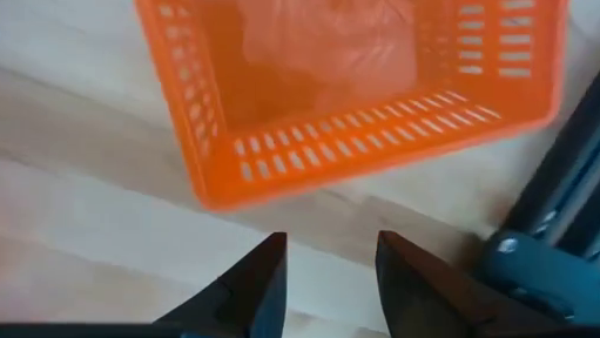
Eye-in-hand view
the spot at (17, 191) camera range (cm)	17.6
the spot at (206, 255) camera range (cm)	21.3
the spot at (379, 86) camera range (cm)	19.9
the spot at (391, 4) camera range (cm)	18.6
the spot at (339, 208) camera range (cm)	22.4
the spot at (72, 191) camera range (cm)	18.2
